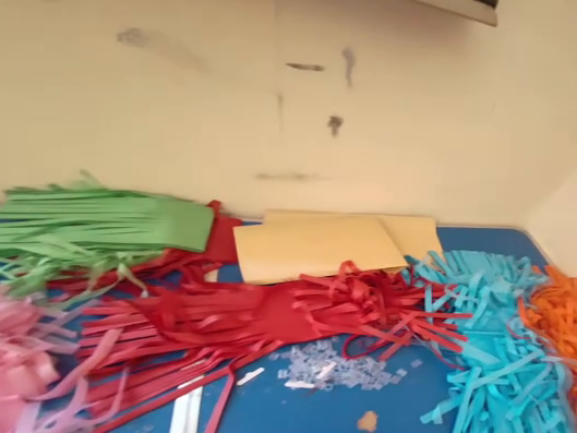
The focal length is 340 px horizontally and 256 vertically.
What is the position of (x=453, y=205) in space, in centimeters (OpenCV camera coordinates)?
(28.9, -3.9, 59.8)

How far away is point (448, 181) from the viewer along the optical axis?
22.23 inches

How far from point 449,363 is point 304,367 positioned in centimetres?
18.4

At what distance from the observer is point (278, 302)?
0.47 meters

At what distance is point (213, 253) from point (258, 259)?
68mm

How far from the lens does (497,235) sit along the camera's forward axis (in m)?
0.65

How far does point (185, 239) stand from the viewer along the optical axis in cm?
55.3

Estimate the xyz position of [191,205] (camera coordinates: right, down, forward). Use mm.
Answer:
(-132, -14, 617)

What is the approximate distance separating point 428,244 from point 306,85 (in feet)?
1.16

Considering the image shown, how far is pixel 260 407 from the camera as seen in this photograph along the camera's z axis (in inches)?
13.91

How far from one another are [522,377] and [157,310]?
45.3cm

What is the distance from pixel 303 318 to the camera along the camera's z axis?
1.468ft

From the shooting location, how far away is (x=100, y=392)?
383 millimetres

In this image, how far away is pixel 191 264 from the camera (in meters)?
0.53

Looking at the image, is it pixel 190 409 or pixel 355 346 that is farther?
pixel 355 346

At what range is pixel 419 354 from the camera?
391 mm

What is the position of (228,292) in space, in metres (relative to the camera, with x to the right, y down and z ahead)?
(-0.076, 0.131, 0.488)

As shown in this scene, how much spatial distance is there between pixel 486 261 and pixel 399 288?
20.6cm

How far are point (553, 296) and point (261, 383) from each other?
0.46m
